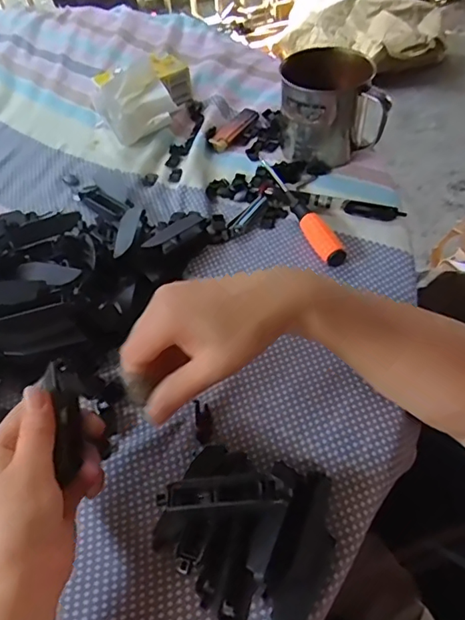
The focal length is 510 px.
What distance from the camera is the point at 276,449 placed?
356 mm

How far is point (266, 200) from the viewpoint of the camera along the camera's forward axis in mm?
522

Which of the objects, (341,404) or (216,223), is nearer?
(341,404)

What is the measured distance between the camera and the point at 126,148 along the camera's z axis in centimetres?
60.1

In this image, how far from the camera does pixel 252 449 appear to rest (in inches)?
14.09

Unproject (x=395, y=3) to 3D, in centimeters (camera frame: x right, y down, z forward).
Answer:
(72.0, -135.4, 229.1)

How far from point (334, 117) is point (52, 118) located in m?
0.365

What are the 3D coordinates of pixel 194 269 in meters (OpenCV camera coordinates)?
(-0.035, -0.037, 0.468)

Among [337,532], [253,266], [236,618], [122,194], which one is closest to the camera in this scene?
[236,618]

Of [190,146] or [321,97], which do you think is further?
[190,146]

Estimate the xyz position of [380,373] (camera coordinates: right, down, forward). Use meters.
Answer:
(0.101, 0.043, 0.347)

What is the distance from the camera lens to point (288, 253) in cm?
48.0

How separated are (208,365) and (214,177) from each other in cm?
30.7

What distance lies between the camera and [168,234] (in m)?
0.464

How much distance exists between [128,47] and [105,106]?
262 millimetres

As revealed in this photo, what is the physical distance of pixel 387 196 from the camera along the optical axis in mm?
513

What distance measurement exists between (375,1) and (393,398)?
8.138 ft

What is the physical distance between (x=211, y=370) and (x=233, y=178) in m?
0.304

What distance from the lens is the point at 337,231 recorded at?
1.606 ft

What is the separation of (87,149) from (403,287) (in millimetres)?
397

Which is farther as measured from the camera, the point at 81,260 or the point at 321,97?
the point at 321,97

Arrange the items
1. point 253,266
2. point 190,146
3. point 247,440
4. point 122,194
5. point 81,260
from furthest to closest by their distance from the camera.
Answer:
1. point 190,146
2. point 122,194
3. point 253,266
4. point 81,260
5. point 247,440

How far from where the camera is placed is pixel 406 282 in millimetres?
451
